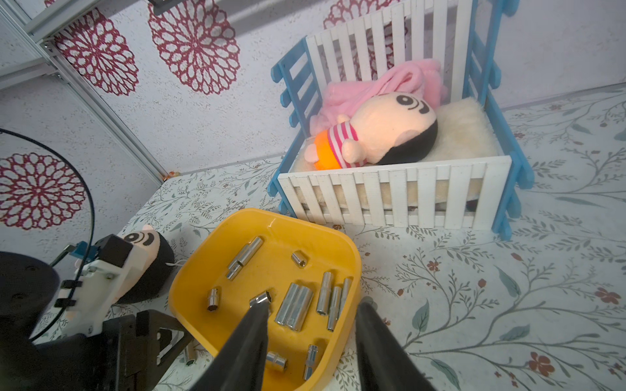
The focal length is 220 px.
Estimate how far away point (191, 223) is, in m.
0.51
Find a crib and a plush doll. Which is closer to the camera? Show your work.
Crib: pixel (324, 50), depth: about 43.5 cm
Plush doll: pixel (390, 132), depth: about 27.5 cm
Compare the depths: 27.5 < 43.5
Answer: plush doll
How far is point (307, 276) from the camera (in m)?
0.31
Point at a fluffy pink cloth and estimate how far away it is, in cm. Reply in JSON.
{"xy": [414, 76], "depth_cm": 31.7}
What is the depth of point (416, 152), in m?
0.28
